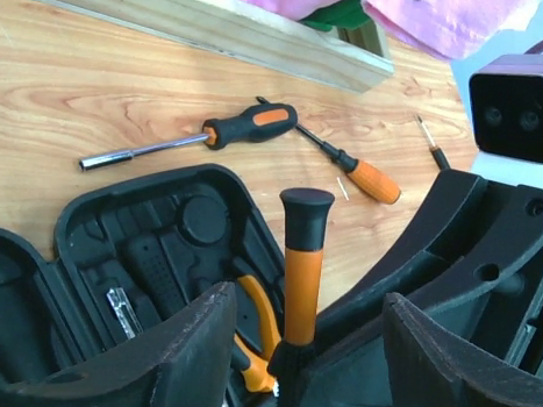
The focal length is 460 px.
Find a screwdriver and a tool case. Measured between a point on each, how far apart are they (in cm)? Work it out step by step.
Screwdriver: pixel (368, 178), depth ~ 47.8 cm
Tool case: pixel (16, 318), depth ~ 23.4 cm
Gap across the image ~ 23.8 cm
Depth gap = 47.8 - 23.4 = 24.4 cm
Straight-line distance = sqrt(gap across the image**2 + depth gap**2) = sqrt(23.8**2 + 24.4**2) = 34.1 cm
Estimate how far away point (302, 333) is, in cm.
14.6
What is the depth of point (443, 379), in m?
0.077
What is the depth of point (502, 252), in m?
0.166
